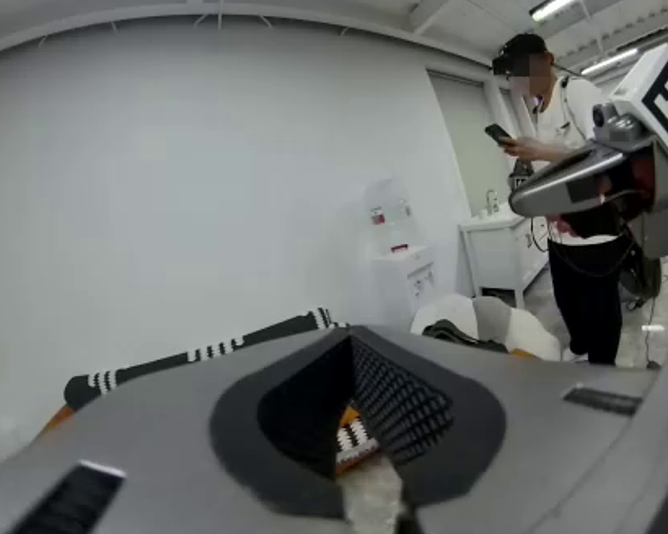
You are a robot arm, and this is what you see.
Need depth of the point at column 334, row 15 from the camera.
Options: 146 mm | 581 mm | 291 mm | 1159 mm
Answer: 1159 mm
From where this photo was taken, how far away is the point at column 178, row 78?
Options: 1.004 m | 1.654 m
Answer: 1.004 m
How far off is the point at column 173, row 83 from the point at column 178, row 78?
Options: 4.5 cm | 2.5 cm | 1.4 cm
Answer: 4.5 cm
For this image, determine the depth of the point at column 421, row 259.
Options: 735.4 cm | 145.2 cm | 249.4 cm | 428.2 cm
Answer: 145.2 cm
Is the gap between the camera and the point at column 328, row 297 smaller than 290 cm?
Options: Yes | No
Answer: Yes
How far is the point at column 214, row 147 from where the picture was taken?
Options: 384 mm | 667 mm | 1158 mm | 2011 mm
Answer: 1158 mm
